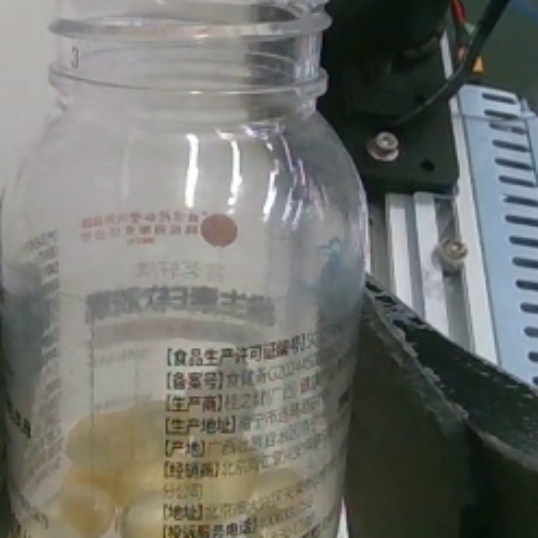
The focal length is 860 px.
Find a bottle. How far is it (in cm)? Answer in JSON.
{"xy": [184, 212], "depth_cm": 9.7}
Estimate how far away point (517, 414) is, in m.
0.083
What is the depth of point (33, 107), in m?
0.372
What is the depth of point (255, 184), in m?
0.099
